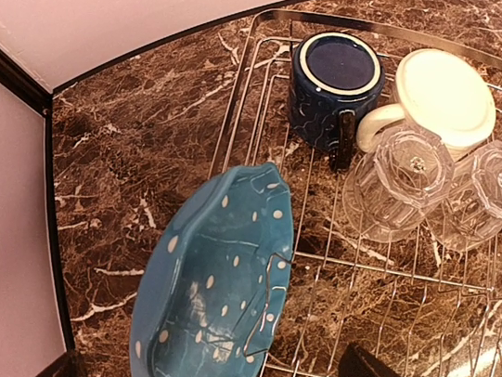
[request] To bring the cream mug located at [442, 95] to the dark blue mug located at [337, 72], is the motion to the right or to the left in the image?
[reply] left
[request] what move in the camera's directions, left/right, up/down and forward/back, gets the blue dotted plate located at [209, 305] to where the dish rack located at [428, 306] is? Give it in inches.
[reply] right 8.8, down 1.7 and forward 2.4
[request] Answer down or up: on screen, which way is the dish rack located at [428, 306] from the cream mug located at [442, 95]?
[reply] down
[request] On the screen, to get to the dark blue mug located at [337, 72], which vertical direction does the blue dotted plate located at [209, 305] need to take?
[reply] up
